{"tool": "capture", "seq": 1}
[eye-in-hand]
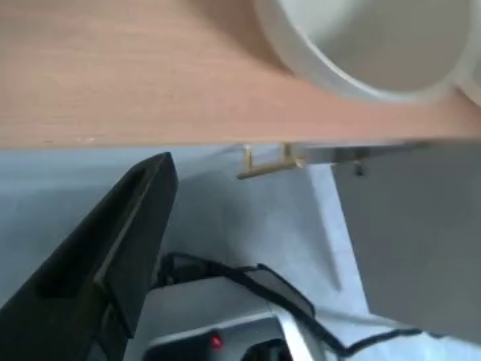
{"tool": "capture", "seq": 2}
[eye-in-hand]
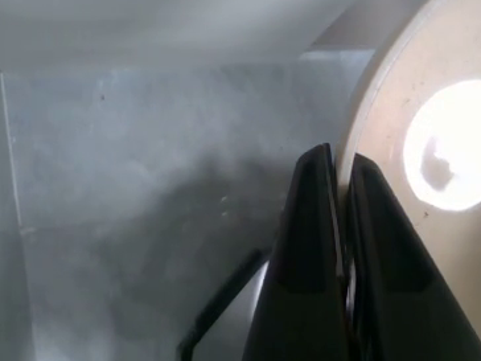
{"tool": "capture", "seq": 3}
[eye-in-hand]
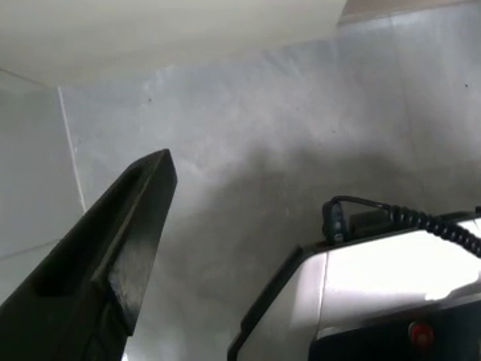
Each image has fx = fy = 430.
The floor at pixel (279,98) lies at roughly 677 mm from the camera.
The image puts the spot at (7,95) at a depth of 574 mm.
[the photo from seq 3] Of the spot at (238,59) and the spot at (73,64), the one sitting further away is the spot at (238,59).
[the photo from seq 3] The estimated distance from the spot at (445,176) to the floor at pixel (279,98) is 307 mm.
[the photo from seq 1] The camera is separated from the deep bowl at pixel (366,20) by 276 mm.
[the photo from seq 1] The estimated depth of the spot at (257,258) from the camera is 1076 mm.
